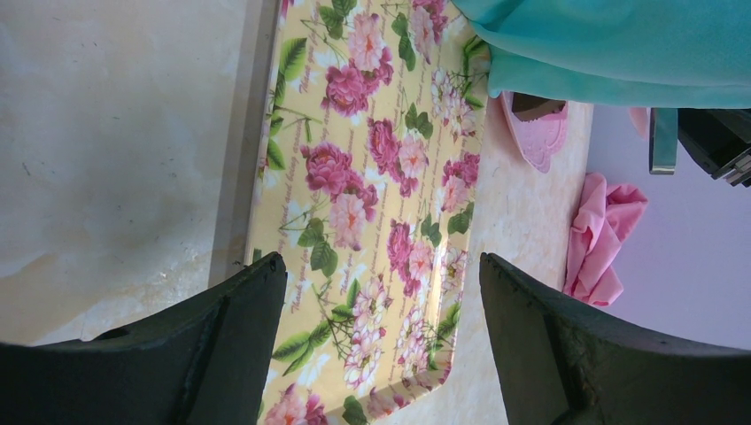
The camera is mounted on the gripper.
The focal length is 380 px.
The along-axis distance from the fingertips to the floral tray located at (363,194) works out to 8 centimeters.
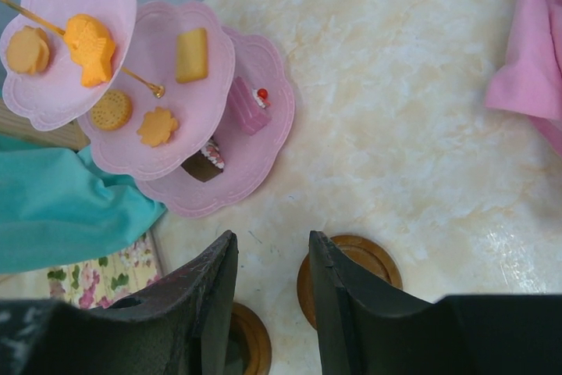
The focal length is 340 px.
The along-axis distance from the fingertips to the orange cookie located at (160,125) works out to 19 centimeters.
